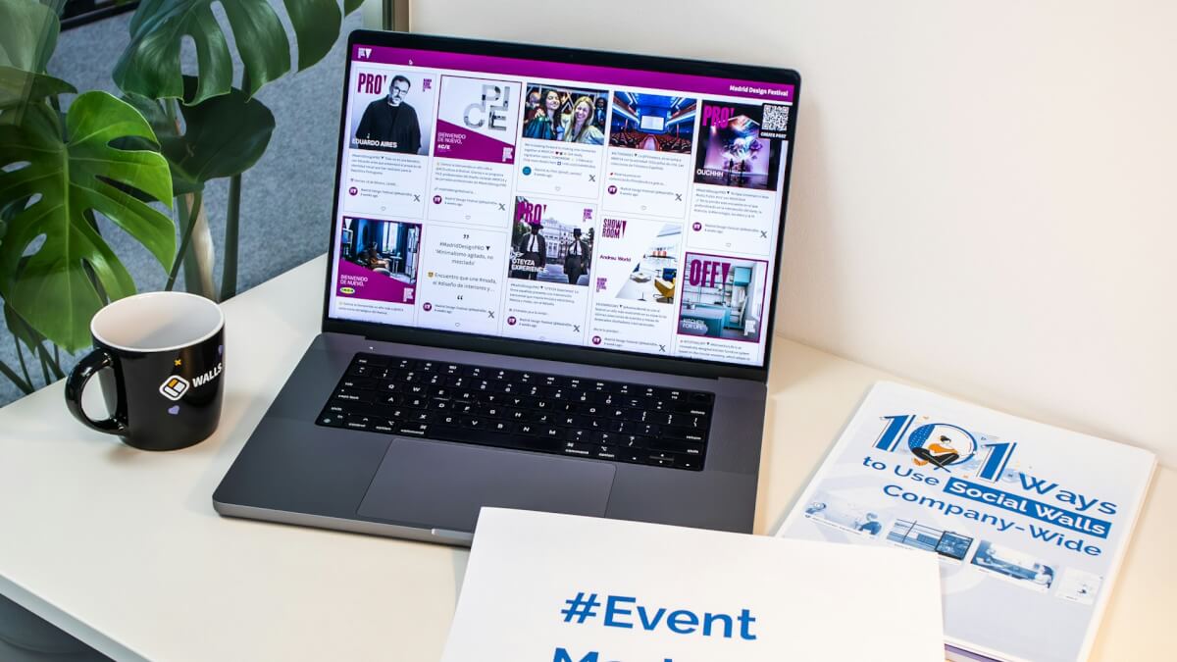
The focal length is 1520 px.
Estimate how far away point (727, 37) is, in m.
1.08
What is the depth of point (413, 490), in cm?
94.5
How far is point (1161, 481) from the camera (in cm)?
101.2
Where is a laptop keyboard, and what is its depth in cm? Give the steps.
Pixel: (522, 410)
Opposite edges: (334, 392), (708, 428)
Size in pixels = sqrt((708 - 334)^2 + (428 - 392)^2) = 376 px
Actual size: about 25.1 cm
Depth = focal length * actual size / size in pixels = 1520 * 25.1 / 376 = 101.5 cm
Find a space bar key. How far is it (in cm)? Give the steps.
Pixel: (490, 438)
Opposite edges: (426, 432), (558, 446)
Size in pixels = sqrt((558 - 426)^2 + (446 - 432)^2) = 133 px
Actual size: about 8.7 cm
Depth = focal length * actual size / size in pixels = 1520 * 8.7 / 133 = 99.4 cm
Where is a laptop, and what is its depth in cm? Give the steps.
Pixel: (534, 294)
Opposite edges: (275, 521), (773, 69)
Size in pixels = sqrt((773 - 275)^2 + (521 - 69)^2) = 673 px
Actual size: about 46.9 cm
Depth = focal length * actual size / size in pixels = 1520 * 46.9 / 673 = 105.9 cm
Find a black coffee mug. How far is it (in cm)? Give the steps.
Pixel: (155, 370)
Opposite edges: (128, 444), (182, 292)
Size in pixels = sqrt((182 - 128)^2 + (444 - 292)^2) = 161 px
Actual size: about 10.3 cm
Depth = focal length * actual size / size in pixels = 1520 * 10.3 / 161 = 97.2 cm
